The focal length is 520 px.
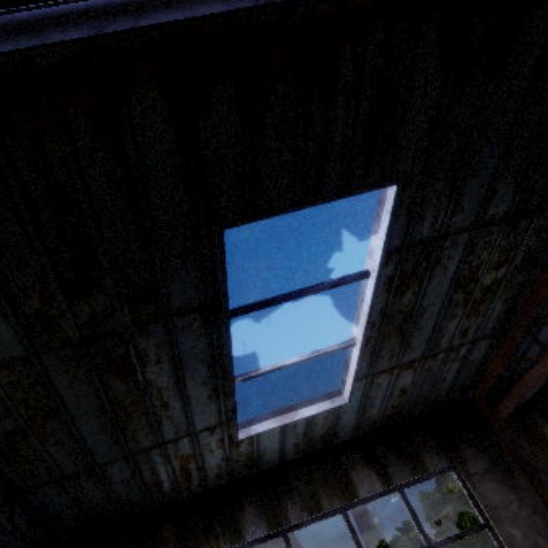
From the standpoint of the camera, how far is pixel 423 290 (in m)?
7.09

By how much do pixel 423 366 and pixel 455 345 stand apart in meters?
0.61

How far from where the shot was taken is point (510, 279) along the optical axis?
7769 millimetres

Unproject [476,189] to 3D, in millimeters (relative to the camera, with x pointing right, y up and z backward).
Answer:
(2218, 943, -5998)

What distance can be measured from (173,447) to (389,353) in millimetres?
3515

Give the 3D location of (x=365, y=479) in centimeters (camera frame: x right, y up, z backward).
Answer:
(157, -364, -936)

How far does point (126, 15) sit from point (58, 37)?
1.41ft

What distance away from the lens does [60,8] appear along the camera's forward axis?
9.96 ft

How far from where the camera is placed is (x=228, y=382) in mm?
6855

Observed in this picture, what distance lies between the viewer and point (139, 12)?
10.0ft

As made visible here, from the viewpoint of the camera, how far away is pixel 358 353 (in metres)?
7.55

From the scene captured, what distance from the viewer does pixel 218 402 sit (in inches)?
280

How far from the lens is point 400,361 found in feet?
27.3

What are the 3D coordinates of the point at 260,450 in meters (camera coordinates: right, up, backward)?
(-0.26, -2.97, -8.71)

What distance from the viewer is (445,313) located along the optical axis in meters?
7.76

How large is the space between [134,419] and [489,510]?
21.0 feet
